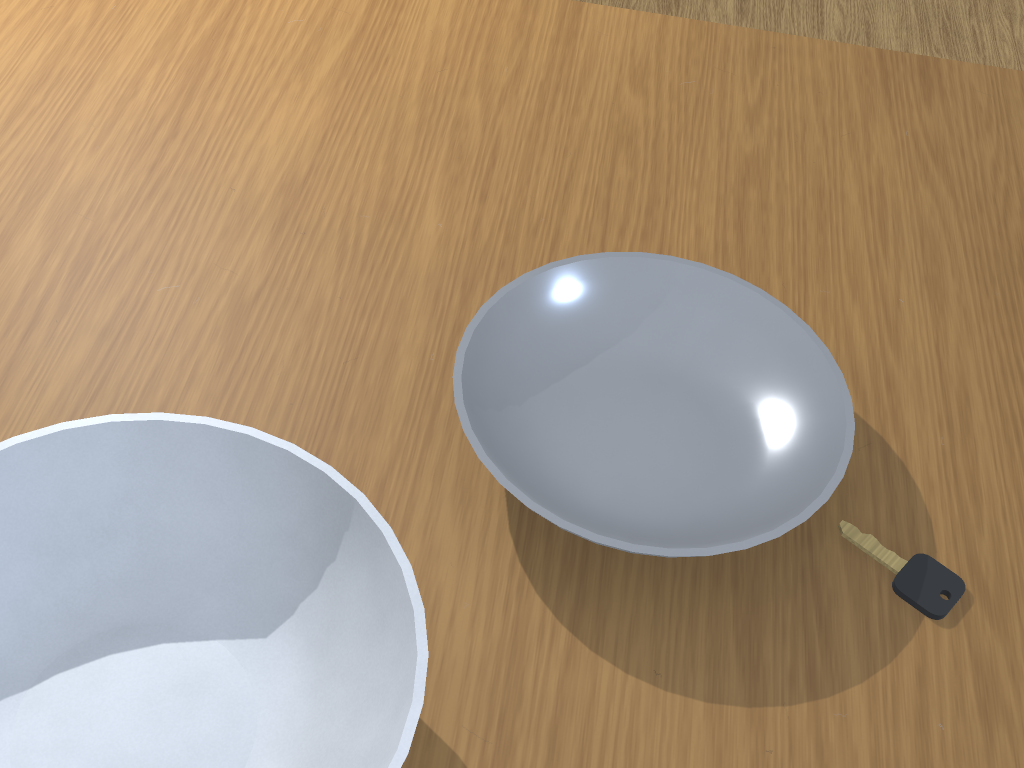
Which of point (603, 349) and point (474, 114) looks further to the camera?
point (474, 114)

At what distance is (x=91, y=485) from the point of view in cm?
39.2

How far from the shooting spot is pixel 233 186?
1.762ft

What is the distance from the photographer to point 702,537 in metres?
0.420

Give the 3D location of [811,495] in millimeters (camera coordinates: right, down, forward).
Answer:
(100, 37, 420)

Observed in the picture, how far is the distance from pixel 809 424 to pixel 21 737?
0.911ft

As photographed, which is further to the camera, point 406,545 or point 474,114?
point 474,114

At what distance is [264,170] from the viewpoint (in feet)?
1.791

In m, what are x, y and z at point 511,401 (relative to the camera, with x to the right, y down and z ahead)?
(0.000, 0.006, 0.457)

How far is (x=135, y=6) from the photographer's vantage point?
62.1 cm

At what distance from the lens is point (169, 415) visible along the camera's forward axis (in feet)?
1.281

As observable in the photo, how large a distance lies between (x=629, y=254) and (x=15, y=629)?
0.254 meters

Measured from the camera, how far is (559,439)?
45.4 cm

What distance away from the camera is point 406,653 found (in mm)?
349

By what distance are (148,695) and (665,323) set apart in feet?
0.766

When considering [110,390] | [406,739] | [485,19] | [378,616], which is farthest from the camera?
[485,19]

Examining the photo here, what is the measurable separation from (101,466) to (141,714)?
0.077 meters
